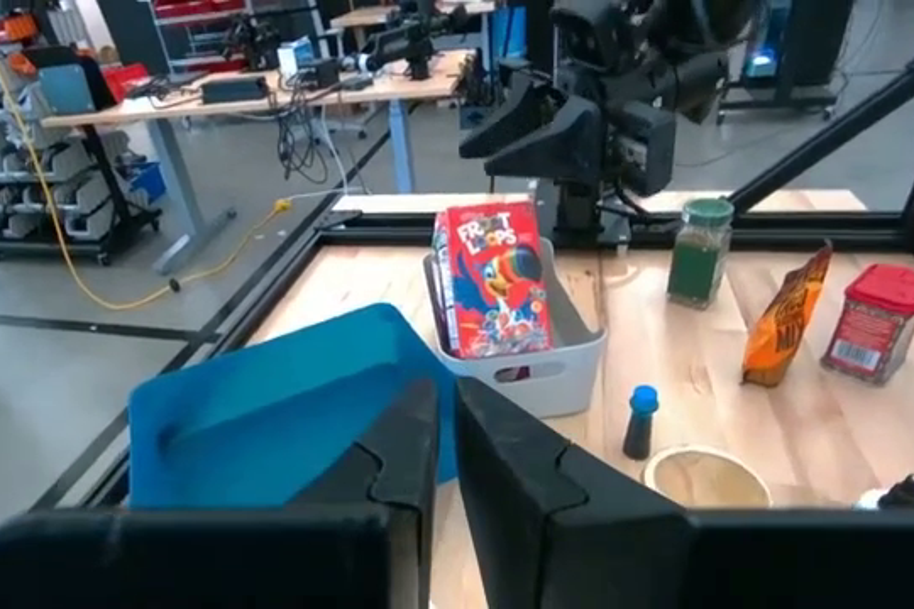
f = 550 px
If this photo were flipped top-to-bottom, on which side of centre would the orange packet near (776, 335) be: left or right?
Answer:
Right
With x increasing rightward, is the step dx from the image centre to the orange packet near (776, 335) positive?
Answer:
Yes
